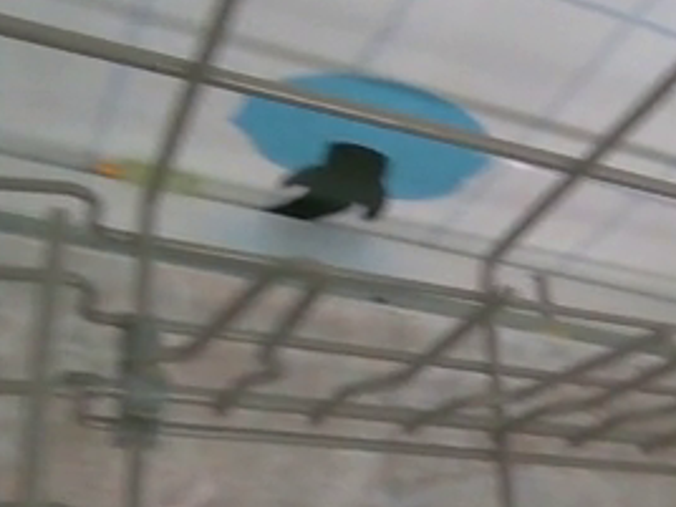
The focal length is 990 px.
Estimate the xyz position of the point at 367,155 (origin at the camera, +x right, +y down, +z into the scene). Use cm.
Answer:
(1.1, -3.4, 35.6)

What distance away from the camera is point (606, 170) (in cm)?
35.6

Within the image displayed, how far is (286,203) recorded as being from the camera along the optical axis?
0.37 metres

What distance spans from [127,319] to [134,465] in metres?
0.05

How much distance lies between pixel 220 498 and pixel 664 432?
0.17 m

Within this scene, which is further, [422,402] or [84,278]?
[422,402]

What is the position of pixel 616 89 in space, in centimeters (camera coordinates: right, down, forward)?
(9.2, -5.4, 32.7)

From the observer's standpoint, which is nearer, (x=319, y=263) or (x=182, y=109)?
(x=182, y=109)

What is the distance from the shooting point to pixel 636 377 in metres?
0.37

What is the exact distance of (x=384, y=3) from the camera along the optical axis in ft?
0.98

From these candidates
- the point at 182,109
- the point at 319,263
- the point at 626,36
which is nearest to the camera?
the point at 626,36

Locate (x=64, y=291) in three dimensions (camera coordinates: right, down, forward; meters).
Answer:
(-0.082, 0.012, 0.312)

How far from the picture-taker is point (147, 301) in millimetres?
324

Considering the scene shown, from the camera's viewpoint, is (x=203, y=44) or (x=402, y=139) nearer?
(x=203, y=44)

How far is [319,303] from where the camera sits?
0.35m

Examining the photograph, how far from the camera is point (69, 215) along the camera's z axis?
13.08 inches

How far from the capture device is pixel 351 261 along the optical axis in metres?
0.37

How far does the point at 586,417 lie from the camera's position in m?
0.36

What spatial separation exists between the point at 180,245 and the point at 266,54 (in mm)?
74

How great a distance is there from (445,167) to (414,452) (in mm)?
104

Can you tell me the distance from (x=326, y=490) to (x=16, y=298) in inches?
4.27

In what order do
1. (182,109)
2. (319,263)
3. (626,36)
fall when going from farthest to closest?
(319,263)
(182,109)
(626,36)

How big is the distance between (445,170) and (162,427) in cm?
13.7
